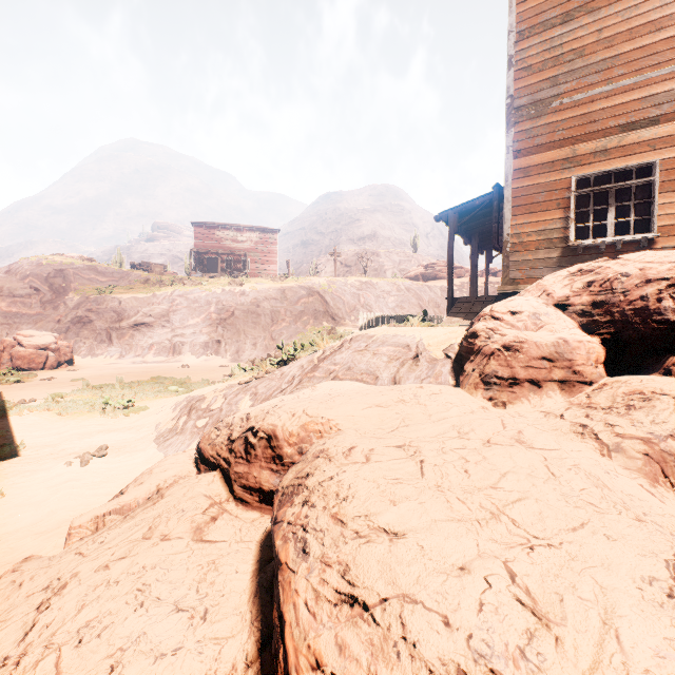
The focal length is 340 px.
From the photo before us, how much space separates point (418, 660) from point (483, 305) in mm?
9789

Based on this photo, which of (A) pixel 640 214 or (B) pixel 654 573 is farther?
(A) pixel 640 214

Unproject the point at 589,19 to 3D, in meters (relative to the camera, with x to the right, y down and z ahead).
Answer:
(5.32, -6.73, 7.14)

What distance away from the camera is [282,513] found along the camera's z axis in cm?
171

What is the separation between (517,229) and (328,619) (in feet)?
29.0

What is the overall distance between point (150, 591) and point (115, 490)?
4.03 meters

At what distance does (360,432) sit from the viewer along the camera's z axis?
2.58 metres

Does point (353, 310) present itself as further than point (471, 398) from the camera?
Yes

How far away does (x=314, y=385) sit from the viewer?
529cm

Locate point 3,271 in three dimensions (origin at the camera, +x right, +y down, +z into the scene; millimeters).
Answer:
(-26921, -5316, 27219)

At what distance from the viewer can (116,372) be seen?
16703 mm

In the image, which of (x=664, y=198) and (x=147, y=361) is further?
(x=147, y=361)

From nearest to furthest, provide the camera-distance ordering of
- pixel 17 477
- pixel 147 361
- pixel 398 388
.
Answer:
pixel 398 388 → pixel 17 477 → pixel 147 361

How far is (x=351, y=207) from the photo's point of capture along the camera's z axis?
77.2 meters

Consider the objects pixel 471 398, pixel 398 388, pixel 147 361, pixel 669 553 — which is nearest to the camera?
pixel 669 553

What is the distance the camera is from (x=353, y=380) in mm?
5047

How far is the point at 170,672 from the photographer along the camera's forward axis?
1.46 metres

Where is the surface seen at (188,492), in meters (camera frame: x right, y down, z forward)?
(-1.27, 1.32, 2.88)

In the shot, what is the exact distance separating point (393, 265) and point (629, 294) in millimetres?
51859

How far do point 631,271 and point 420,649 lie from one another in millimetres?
4127

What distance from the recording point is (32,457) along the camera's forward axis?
6.26 meters

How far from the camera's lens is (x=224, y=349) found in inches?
908

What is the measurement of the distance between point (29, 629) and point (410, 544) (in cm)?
206
